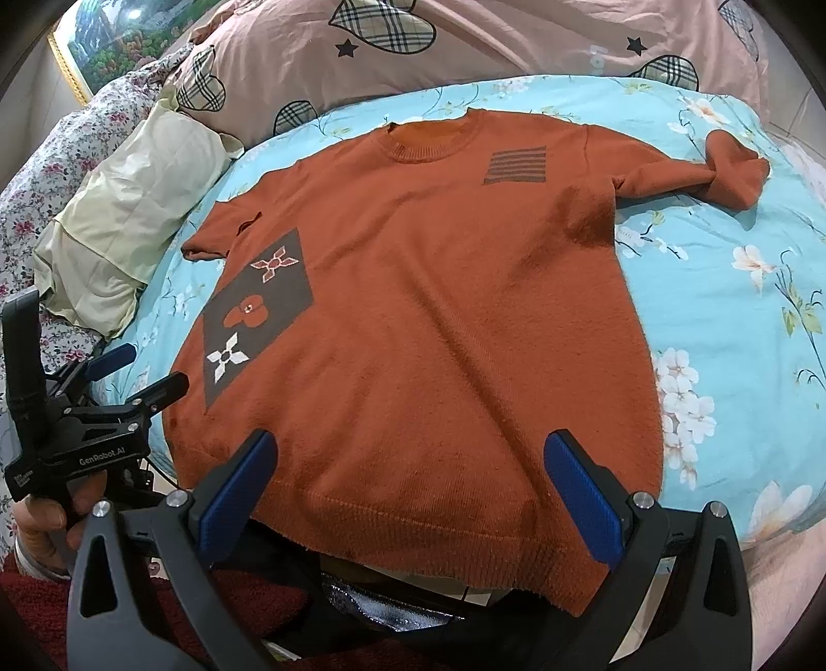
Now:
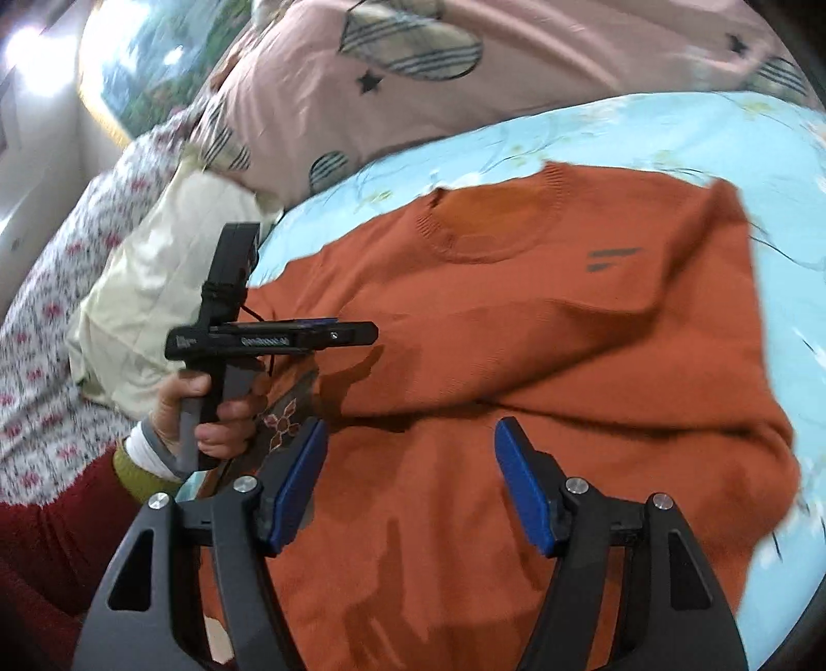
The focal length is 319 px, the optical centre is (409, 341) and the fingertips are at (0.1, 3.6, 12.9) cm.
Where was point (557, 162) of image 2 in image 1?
[476, 109]
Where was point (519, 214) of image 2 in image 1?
[448, 136]
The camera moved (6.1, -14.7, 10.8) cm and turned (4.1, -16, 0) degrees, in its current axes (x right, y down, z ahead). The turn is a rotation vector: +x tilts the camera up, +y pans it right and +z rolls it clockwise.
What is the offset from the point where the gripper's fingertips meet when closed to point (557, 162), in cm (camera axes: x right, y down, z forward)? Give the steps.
In image 1: (476, 109)
Lens distortion: too large to triangulate
Depth by eye ~ 24.0 cm
Right of the camera ~ 13.8 cm
Down from the camera ~ -16.7 cm
From the fingertips = (right, down, depth) - fingertips = (13.8, -16.7, 24.0) - (0.1, 3.6, 12.9) = (13.7, -20.3, 11.1) cm
Between the fingers? no
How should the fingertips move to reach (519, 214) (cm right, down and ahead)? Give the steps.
In image 1: (448, 136)
Lens distortion: too large to triangulate
Depth by eye ~ 26.7 cm
Right of the camera ~ 10.2 cm
Down from the camera ~ -11.7 cm
From the fingertips = (right, down, depth) - fingertips = (10.2, -11.7, 26.7) - (0.1, 3.6, 12.9) = (10.1, -15.3, 13.8) cm
Between the fingers? no
